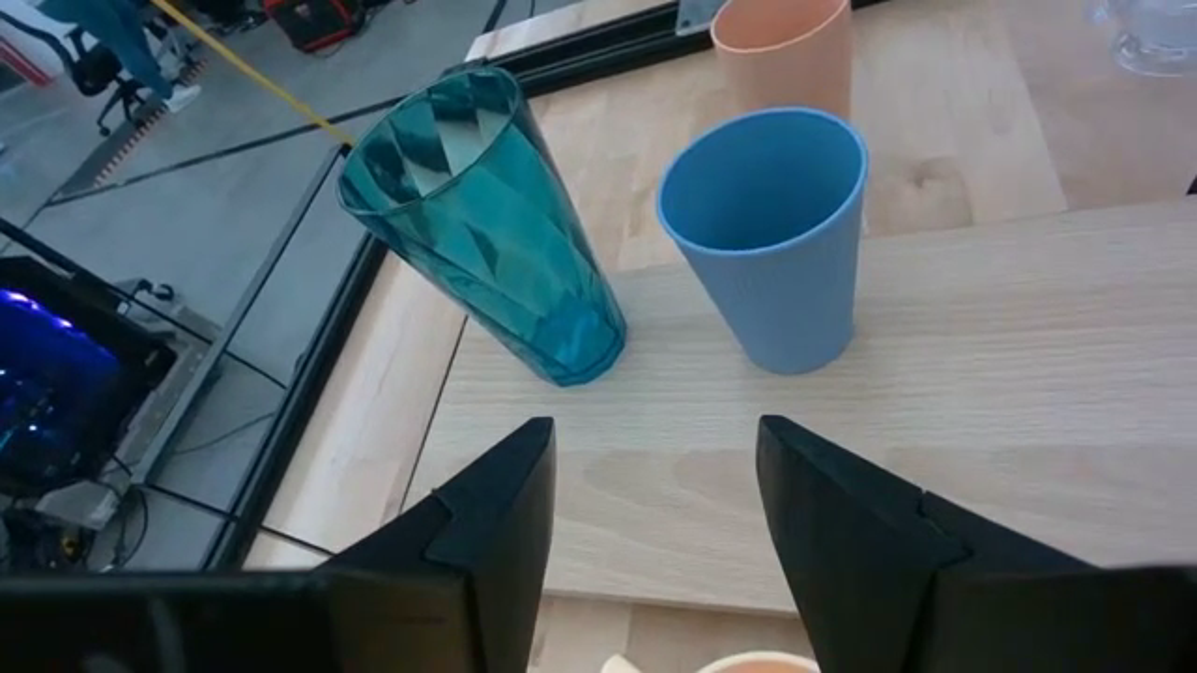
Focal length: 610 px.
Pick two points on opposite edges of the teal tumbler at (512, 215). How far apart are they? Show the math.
True size ≈ 15.0 cm
Edge pixels: (391, 110), (619, 308)
Apparent size = sqrt((619 - 391)^2 + (308 - 110)^2) = 302 px
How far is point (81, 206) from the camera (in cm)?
378.7
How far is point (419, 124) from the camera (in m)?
0.286
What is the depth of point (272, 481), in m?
0.455
